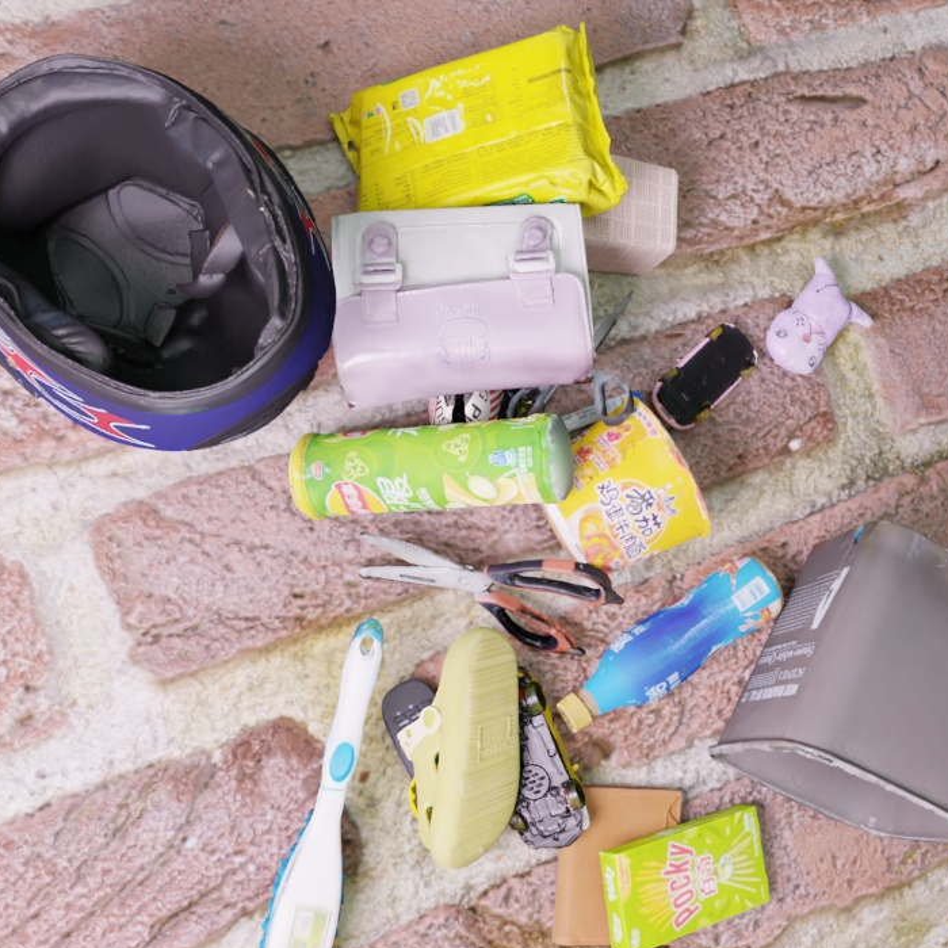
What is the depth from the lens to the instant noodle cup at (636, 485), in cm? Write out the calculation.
Opposite edges: (593, 422), (660, 553)
Actual size across the view: about 12.4 cm
Size in the image = sqrt((660 - 593)^2 + (553 - 422)^2) = 147 px
Focal length: about 1240 px
Distance = focal length * actual size / size in the image = 1240 * 12.4 / 147 = 104.6 cm
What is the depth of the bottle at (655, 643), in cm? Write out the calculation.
Opposite edges: (563, 721), (773, 575)
Actual size across the view: about 22.2 cm
Size in the image = sqrt((773 - 563)^2 + (721 - 575)^2) = 256 px
Distance = focal length * actual size / size in the image = 1240 * 22.2 / 256 = 107.5 cm
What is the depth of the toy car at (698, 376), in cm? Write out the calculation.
Opposite edges: (660, 416), (748, 336)
Actual size across the view: about 10.9 cm
Size in the image = sqrt((748 - 660)^2 + (416 - 336)^2) = 119 px
Distance = focal length * actual size / size in the image = 1240 * 10.9 / 119 = 113.6 cm
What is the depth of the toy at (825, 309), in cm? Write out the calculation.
Opposite edges: (767, 352), (842, 291)
Actual size across the view: about 9.1 cm
Size in the image = sqrt((842 - 767)^2 + (352 - 291)^2) = 97 px
Distance = focal length * actual size / size in the image = 1240 * 9.1 / 97 = 116.3 cm
